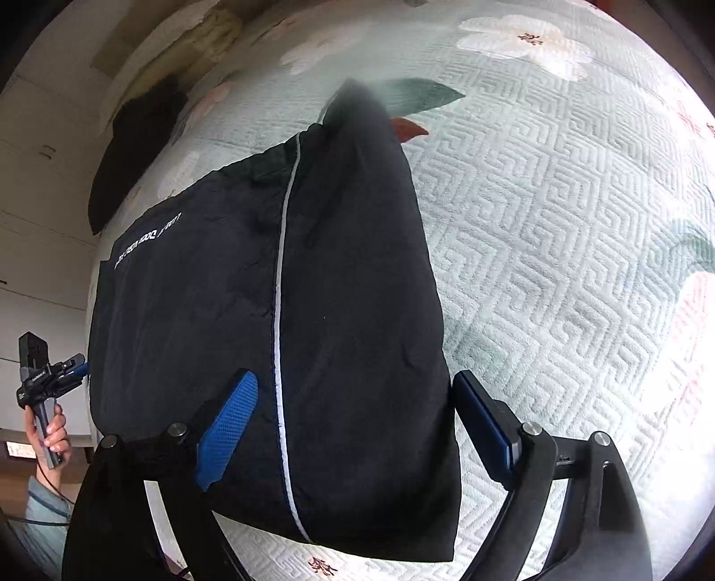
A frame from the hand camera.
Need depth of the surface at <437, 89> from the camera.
20.4 cm.
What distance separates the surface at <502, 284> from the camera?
15.0 cm.
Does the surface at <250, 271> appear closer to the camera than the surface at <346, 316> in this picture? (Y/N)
N.
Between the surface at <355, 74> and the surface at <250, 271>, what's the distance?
28.1 cm.
